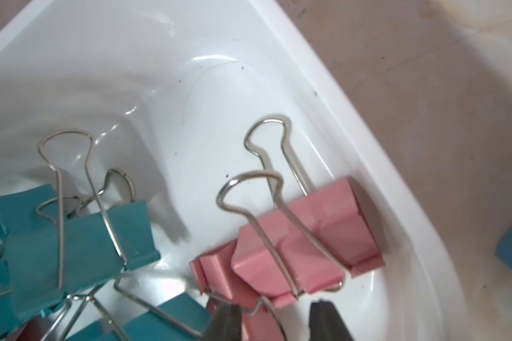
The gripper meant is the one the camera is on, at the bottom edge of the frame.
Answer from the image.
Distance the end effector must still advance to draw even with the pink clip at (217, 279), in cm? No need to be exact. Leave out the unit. 4
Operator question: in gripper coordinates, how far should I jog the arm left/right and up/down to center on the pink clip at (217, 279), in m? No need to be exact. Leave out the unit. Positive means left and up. +0.02, -0.02
